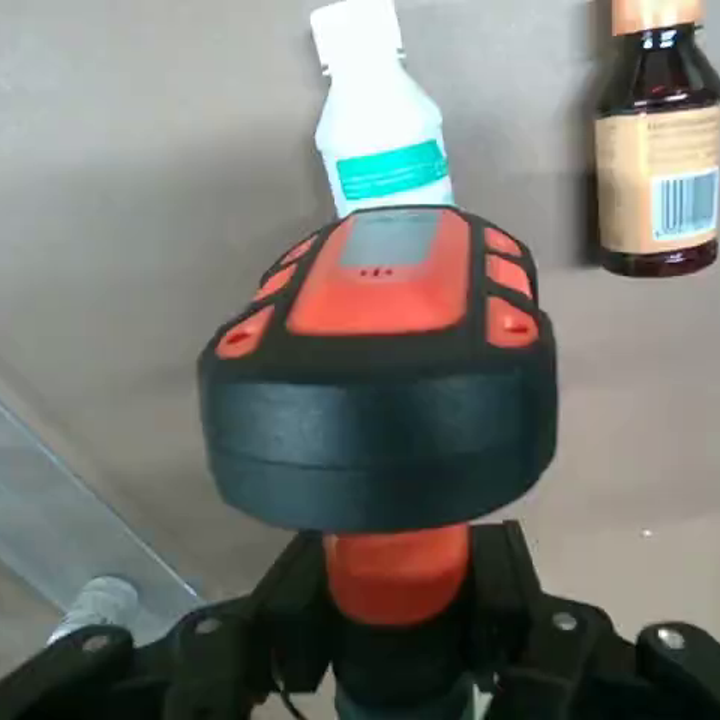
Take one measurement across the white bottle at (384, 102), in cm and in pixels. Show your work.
True size ≈ 3.7 cm
Opposite edges: (322, 113), (429, 96)
Size in pixels = √((429 - 322)² + (113 - 96)²) = 108 px
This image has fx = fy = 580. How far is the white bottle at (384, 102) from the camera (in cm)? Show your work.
Distance = focal length · true size / size in pixels = 580 · 3.7 / 108 = 19.9 cm
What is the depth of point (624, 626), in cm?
36.1
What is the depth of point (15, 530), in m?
0.312
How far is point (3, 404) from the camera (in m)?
0.278
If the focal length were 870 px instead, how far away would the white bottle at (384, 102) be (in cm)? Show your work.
Distance = focal length · true size / size in pixels = 870 · 3.7 / 108 = 29.8 cm
